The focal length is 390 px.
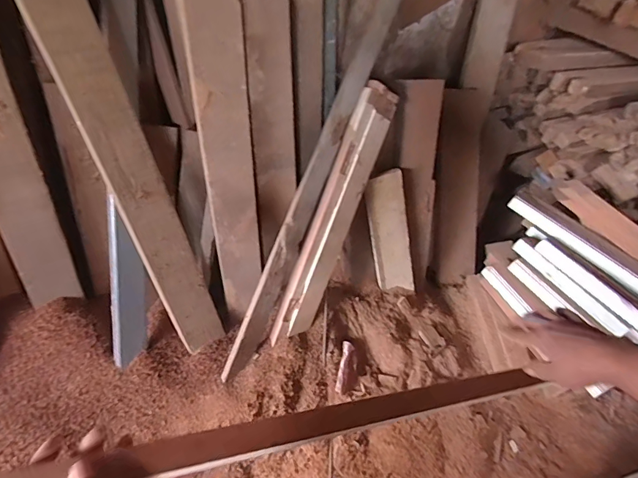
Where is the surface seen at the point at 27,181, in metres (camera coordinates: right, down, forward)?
(-0.674, -0.134, 0.901)

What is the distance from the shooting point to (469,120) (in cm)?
157.8

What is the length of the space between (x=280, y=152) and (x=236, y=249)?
0.303 m

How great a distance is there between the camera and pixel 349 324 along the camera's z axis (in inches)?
53.82

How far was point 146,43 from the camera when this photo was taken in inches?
40.51

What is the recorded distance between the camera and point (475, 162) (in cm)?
164.9

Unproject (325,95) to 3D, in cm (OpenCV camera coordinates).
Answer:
(2.0, -44.7, 121.4)

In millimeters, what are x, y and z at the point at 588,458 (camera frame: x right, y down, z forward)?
(945, 773, 1369)

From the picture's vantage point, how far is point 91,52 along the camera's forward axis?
0.806 metres

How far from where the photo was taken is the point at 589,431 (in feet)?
4.611

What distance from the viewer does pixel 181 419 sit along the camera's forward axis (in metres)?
1.106

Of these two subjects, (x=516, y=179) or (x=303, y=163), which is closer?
(x=303, y=163)

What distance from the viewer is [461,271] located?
5.640ft

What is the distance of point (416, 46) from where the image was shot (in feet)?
5.796

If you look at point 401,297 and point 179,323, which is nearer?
point 179,323

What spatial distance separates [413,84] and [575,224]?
0.824m

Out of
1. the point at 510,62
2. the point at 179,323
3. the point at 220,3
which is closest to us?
the point at 220,3

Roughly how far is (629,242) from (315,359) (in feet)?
3.766

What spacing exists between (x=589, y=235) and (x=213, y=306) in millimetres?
1349

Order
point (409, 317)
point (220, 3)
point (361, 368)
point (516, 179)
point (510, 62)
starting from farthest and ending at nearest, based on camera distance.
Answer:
point (516, 179) > point (510, 62) > point (409, 317) > point (361, 368) > point (220, 3)

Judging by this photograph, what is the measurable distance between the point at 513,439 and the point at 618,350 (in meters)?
1.170

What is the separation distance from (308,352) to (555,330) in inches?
33.72
